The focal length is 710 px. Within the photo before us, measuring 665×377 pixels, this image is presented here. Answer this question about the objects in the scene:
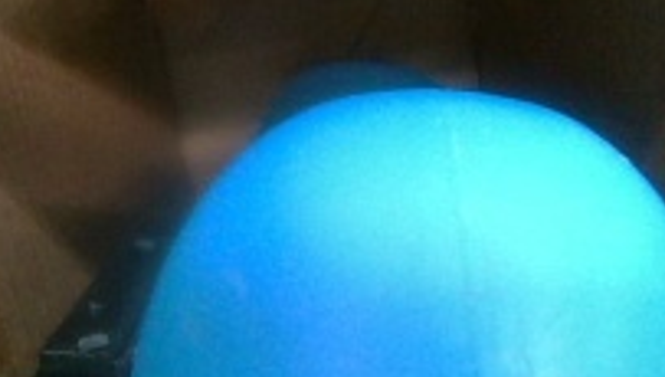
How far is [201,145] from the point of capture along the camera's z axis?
0.210 meters

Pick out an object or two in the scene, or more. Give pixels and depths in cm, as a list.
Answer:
- blue ball (437, 362): 6.0 cm

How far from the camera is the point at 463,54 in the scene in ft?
0.676

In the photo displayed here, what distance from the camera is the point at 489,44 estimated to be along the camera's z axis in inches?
7.56

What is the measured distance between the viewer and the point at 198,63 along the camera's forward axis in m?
0.205
